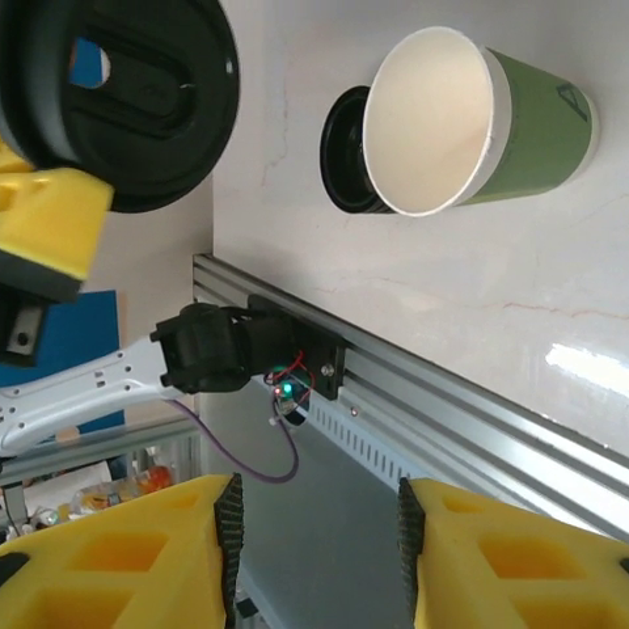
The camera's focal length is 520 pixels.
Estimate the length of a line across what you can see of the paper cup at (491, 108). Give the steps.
True span ≈ 11.5 cm
Endpoints: (363, 134), (580, 91)
Span in the image = √((580 − 363)² + (134 − 91)²) = 221 px
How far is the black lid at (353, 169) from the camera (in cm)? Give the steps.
True span ≈ 8.8 cm
Endpoints: (338, 98), (362, 212)
Span in the image = √((362 − 338)² + (212 − 98)²) = 116 px
Distance = focal length × true span / span in the image = 520 × 8.8 / 116 = 39.4 cm
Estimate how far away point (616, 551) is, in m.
0.06
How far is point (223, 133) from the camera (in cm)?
18.5
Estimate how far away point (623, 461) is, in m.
0.30
